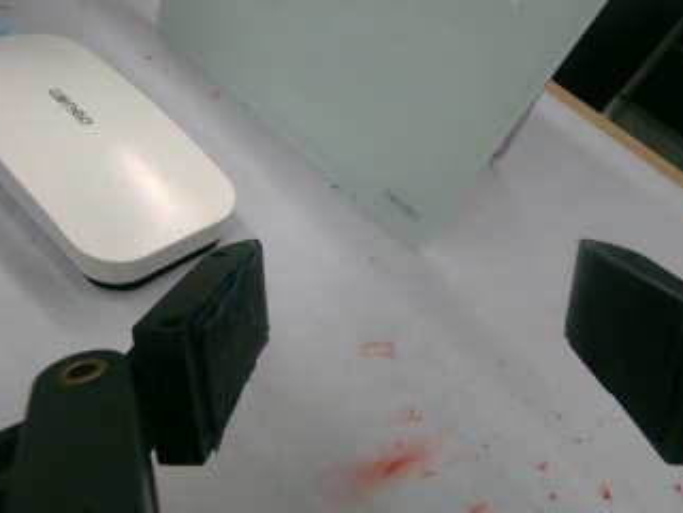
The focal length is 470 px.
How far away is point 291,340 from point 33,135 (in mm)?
112

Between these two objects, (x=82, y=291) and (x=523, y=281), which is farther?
(x=523, y=281)

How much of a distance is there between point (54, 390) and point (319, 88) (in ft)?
0.662

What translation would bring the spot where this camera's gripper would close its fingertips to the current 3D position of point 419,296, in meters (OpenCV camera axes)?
(0.017, 0.012, 0.100)

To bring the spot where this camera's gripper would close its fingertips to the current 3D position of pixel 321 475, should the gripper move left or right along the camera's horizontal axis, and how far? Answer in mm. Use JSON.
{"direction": "left", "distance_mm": 25}

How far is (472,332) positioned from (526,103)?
10.2 centimetres

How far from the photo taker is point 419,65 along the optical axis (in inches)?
8.14

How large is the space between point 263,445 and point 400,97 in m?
0.158

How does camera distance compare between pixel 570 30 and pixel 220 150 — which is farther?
pixel 220 150

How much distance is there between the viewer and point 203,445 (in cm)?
7.2

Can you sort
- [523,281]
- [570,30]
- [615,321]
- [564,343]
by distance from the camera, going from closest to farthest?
1. [615,321]
2. [570,30]
3. [564,343]
4. [523,281]

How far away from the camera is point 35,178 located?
15.7cm

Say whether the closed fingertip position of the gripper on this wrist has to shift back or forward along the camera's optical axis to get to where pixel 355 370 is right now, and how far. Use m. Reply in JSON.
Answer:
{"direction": "forward", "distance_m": 0.066}

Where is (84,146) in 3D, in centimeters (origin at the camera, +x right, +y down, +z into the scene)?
(-8.9, -3.8, 16.9)

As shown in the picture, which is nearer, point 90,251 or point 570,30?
point 90,251

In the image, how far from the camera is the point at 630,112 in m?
1.505

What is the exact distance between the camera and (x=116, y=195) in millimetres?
164

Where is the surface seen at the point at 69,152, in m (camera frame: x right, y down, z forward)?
(-0.092, -0.035, 0.166)

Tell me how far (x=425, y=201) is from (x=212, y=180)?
9.7cm

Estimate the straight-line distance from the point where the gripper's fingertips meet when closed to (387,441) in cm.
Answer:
7.7

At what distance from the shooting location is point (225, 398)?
0.079 m

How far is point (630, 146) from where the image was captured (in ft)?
1.431

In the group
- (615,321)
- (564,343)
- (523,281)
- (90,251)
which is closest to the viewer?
(615,321)

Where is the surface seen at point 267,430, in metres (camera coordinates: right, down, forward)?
(-0.024, 0.057, 0.153)

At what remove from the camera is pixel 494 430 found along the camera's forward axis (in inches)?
6.95

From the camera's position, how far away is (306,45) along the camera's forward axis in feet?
0.771

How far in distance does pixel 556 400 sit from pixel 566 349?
33mm
